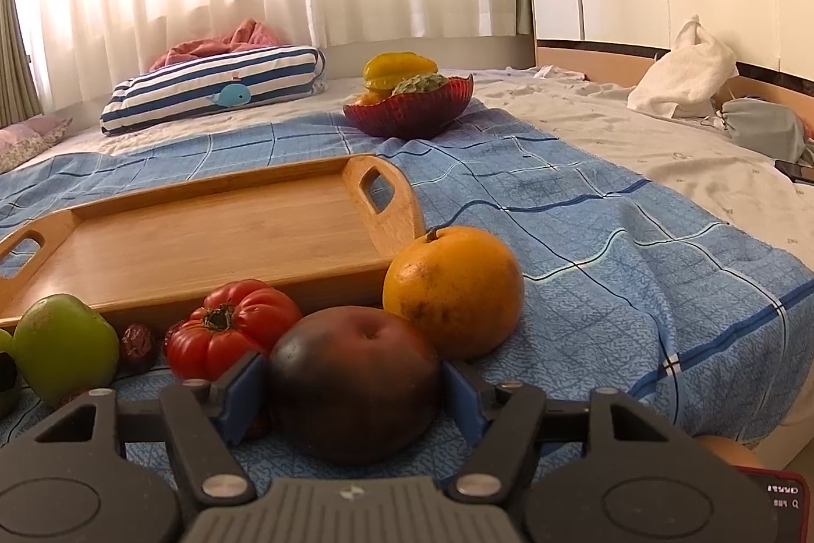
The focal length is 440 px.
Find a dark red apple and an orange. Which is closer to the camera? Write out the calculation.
Dark red apple: pixel (353, 375), depth: about 12.1 cm
Orange: pixel (457, 281), depth: about 17.0 cm
Depths: 12.1 < 17.0
Closer: dark red apple
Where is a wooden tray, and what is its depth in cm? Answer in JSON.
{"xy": [143, 257], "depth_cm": 31.7}
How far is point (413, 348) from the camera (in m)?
0.130
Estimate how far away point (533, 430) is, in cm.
7.1
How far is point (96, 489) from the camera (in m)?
0.050
